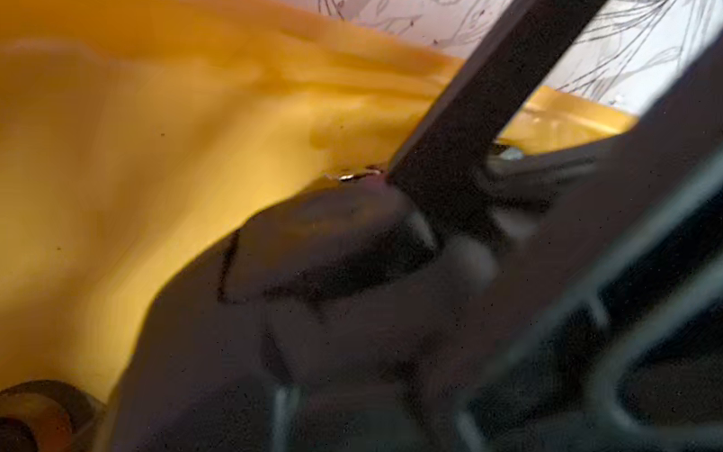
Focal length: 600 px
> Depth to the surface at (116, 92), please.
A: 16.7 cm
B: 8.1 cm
A
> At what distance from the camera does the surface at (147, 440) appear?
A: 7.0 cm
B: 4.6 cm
A
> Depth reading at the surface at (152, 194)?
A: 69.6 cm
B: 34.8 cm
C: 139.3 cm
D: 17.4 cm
D
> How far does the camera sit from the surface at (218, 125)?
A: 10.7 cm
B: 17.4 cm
B
